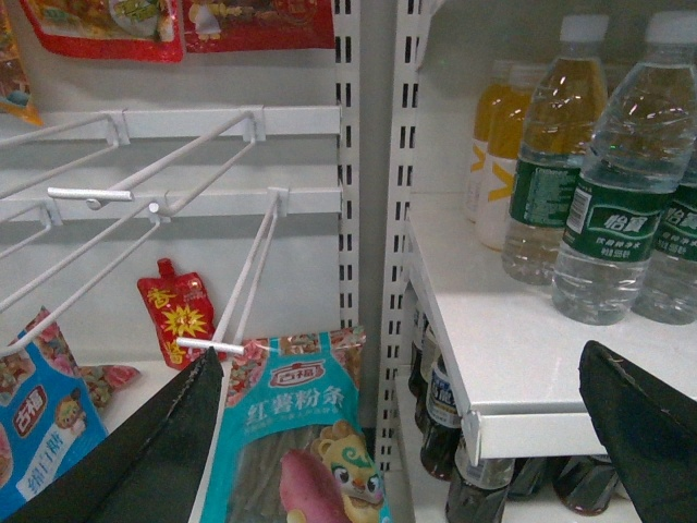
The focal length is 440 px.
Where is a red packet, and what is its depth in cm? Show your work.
Pixel: (174, 316)
Edge pixels: (152, 320), (210, 300)
Size in the image = sqrt((210 - 152)**2 + (320 - 300)**2) = 61 px
Actual size ~ 8.7 cm
Distance from the camera = focal length * actual size / size in the image = 440 * 8.7 / 61 = 62.8 cm
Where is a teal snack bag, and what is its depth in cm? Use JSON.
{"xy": [300, 436], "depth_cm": 49.5}
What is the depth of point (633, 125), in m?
0.291
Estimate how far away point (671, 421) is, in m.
0.075
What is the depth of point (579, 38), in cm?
32.6
